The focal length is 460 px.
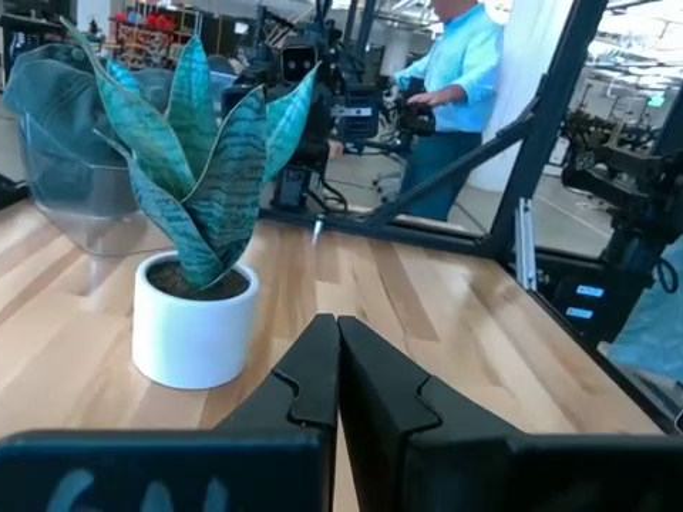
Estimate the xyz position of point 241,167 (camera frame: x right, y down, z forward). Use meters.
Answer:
(-0.064, -0.057, 0.290)

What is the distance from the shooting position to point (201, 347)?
0.333 m

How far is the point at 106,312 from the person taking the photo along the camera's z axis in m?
0.404

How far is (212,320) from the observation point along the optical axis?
33.0 centimetres

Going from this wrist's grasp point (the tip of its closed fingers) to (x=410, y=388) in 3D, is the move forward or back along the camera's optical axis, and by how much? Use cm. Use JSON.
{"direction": "back", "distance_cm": 3.9}

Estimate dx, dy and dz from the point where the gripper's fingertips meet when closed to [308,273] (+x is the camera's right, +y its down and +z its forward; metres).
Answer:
(-0.045, 0.003, 0.487)

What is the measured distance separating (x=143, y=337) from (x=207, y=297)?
2.21 inches

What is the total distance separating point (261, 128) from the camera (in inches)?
11.20

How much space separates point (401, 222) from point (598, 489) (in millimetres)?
830

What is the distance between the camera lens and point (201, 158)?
12.84 inches

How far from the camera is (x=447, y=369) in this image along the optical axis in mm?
465

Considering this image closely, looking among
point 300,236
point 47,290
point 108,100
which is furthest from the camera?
point 300,236

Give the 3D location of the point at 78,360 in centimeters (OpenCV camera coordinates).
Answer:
(-20.1, 8.0, 33.4)

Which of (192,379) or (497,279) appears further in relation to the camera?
(497,279)

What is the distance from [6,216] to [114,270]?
7.82 inches

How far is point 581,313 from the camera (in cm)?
94.7

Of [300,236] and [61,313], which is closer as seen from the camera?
[61,313]

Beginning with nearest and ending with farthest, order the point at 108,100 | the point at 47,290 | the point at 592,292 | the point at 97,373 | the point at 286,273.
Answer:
the point at 108,100
the point at 97,373
the point at 47,290
the point at 286,273
the point at 592,292

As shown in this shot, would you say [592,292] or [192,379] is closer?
[192,379]

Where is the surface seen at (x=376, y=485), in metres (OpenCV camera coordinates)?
(0.005, 0.037, 0.074)

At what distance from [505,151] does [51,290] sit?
0.744m

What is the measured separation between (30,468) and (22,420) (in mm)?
311

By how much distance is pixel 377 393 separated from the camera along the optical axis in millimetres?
72

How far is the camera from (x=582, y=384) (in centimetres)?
50.3

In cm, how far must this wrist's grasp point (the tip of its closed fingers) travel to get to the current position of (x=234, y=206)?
21.5

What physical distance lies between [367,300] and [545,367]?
8.16 inches

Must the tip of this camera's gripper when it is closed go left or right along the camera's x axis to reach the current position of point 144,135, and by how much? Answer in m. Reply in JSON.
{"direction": "left", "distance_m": 0.120}
